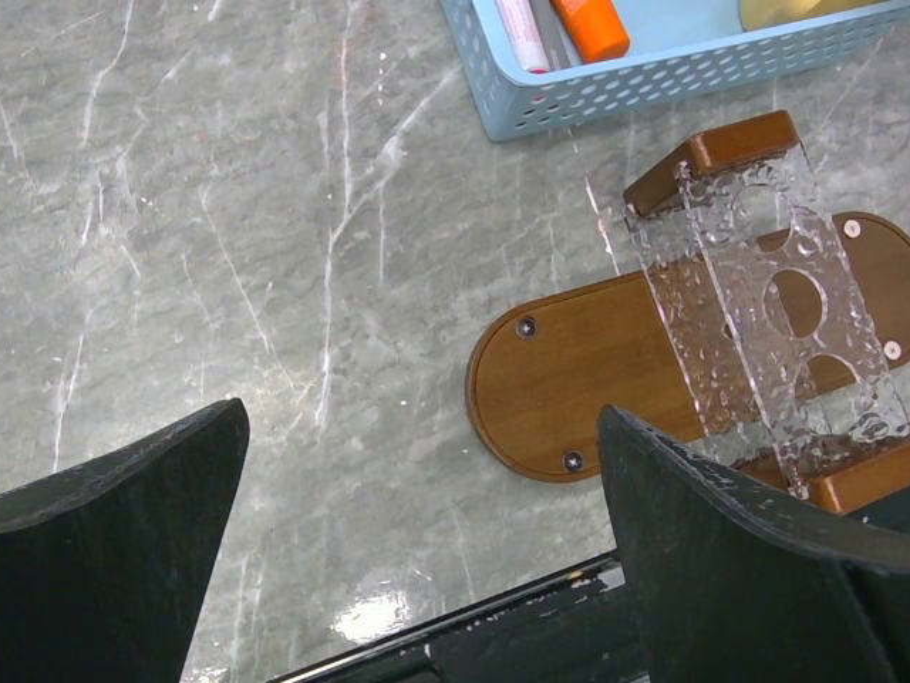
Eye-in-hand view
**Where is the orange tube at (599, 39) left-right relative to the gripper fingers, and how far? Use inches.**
right 3.8

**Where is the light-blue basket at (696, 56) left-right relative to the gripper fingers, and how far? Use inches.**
right 5.4

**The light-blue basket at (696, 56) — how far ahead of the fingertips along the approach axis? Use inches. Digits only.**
9.6

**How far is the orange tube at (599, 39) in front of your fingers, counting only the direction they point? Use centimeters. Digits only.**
29.3

